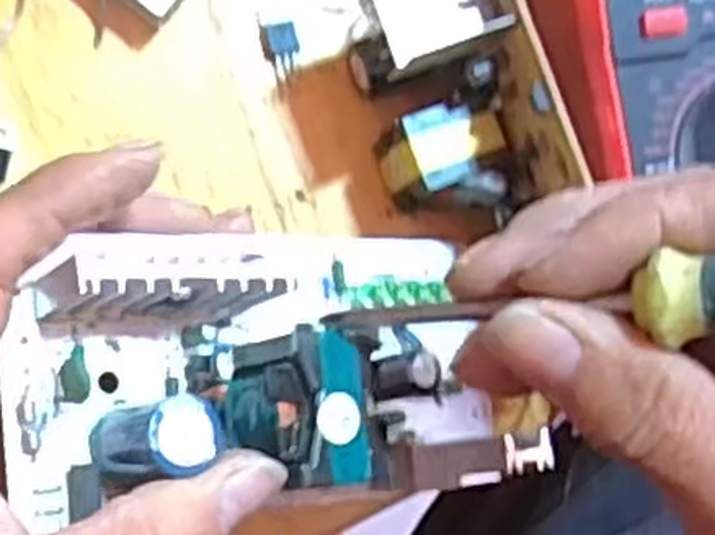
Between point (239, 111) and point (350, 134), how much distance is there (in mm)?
34

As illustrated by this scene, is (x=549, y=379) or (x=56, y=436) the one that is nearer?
(x=549, y=379)

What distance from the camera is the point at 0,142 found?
1.042ft

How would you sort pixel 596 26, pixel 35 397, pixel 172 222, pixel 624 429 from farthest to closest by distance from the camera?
1. pixel 596 26
2. pixel 172 222
3. pixel 35 397
4. pixel 624 429

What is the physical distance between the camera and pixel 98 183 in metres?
0.239

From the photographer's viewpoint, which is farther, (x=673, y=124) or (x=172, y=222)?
(x=673, y=124)

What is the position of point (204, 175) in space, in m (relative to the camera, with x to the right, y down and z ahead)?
(-0.046, -0.027, 0.329)

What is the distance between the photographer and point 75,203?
0.237m

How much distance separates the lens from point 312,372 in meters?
0.248

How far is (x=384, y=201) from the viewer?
339 mm

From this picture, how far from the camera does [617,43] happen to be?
1.001 feet

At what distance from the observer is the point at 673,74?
311 millimetres

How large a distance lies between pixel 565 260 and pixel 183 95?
0.155 meters

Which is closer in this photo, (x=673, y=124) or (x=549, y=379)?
(x=549, y=379)

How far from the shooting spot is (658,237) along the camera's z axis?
0.214 m

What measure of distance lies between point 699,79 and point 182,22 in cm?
14.9

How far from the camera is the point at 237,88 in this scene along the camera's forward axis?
1.093 feet

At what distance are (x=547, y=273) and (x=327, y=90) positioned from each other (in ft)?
0.456

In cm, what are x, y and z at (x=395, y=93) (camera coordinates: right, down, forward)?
(1.1, -5.3, 33.9)

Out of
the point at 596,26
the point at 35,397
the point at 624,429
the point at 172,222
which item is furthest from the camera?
the point at 596,26

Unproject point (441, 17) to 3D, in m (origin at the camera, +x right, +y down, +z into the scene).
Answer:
(0.022, -0.066, 0.295)

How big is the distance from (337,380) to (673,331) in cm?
7.7
